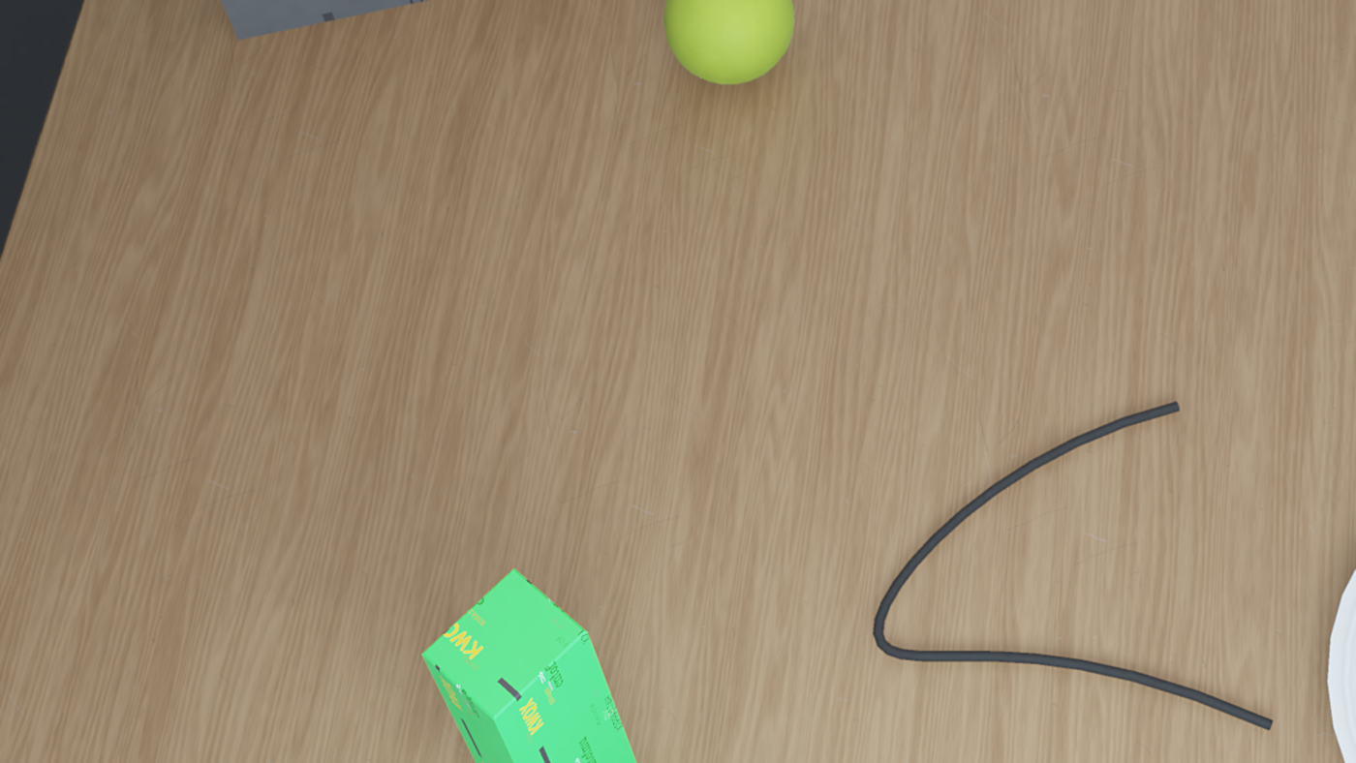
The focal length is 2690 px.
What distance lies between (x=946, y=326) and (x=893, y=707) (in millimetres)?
193

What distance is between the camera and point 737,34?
1.288 metres

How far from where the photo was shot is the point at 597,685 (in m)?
1.003

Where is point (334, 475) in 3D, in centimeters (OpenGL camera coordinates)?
(-15.9, -4.4, -124.5)

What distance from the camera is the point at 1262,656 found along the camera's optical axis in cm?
113.4

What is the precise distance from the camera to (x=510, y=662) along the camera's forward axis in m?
0.969

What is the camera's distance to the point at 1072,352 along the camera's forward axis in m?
1.225

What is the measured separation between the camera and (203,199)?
4.401ft

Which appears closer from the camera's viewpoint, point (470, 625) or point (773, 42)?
point (470, 625)

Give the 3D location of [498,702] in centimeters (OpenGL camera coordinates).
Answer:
(-6.4, -11.5, -96.1)

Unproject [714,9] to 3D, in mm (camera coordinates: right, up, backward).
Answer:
(17, 178, -1288)

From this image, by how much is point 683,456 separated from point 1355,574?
0.302m

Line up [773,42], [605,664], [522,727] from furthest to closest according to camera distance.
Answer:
1. [773,42]
2. [605,664]
3. [522,727]

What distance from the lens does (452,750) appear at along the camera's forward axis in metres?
1.163

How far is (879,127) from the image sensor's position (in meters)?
1.307

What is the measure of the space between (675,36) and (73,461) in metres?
0.352

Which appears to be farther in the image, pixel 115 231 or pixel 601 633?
pixel 115 231

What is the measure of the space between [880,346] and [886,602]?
0.443ft

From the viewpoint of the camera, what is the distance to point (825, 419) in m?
1.224

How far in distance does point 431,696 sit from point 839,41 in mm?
395

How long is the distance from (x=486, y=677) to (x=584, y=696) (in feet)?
0.162

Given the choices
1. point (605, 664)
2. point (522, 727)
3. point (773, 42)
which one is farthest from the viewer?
point (773, 42)

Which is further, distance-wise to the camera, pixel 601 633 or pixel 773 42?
pixel 773 42
